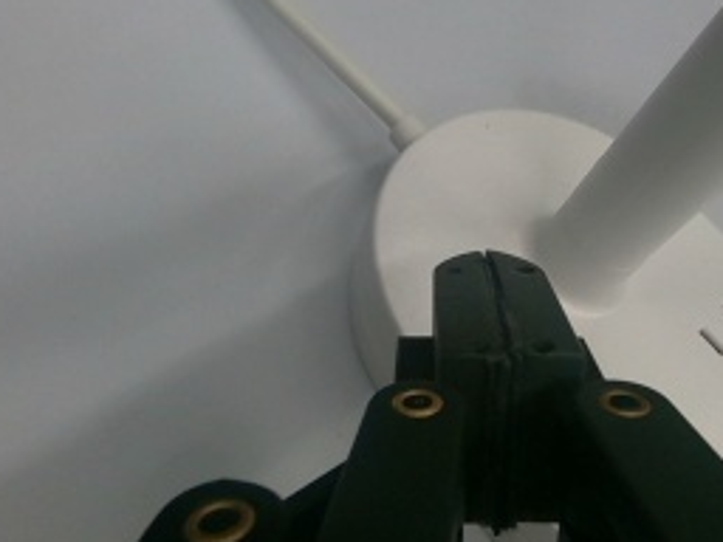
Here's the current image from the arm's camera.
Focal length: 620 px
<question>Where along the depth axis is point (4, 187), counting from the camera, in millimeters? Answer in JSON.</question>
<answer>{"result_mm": 158}</answer>
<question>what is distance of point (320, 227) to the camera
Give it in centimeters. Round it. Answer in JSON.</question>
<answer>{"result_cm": 17}</answer>
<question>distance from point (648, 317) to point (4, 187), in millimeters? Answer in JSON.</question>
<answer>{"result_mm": 159}</answer>
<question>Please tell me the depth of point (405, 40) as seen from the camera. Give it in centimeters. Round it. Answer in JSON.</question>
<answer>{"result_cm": 22}</answer>
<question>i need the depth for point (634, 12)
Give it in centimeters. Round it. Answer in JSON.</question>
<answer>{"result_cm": 26}</answer>
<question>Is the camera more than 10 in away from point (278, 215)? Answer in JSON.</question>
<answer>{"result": false}</answer>
